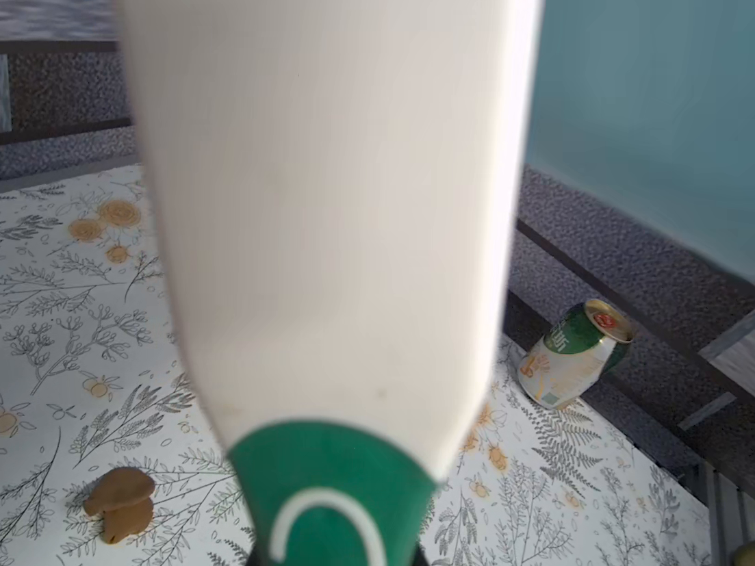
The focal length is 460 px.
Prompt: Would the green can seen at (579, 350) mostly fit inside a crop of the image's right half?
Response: yes

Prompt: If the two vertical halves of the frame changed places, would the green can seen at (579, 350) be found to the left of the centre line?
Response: yes

